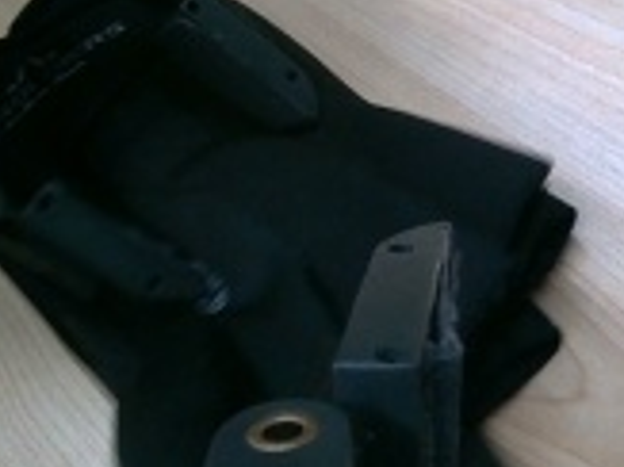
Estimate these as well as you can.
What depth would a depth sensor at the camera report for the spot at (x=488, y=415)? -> roughly 16.5 cm
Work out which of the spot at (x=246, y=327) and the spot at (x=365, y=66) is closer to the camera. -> the spot at (x=246, y=327)
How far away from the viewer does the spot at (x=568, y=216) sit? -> roughly 17.7 cm
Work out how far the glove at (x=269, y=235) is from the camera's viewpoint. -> roughly 20.2 cm
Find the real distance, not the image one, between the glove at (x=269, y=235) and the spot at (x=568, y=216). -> roughly 7.0 cm
